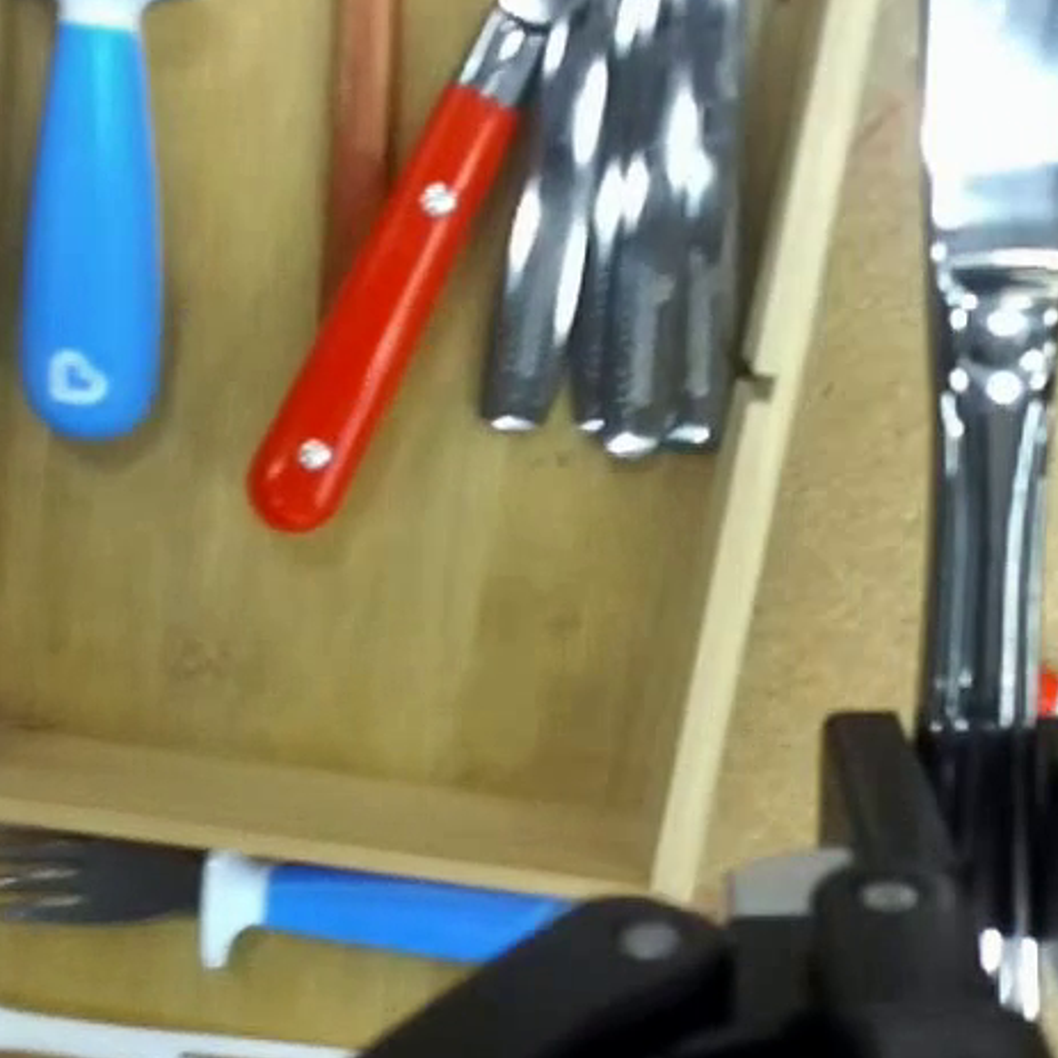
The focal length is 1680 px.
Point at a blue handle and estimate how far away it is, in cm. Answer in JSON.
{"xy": [97, 222], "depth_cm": 29.3}
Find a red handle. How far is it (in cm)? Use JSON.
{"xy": [391, 291], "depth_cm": 29.9}
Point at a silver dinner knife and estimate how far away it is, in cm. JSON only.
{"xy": [1031, 62], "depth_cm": 15.1}
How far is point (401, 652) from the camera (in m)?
0.338
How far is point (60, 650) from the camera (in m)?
0.333
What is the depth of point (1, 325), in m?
0.310
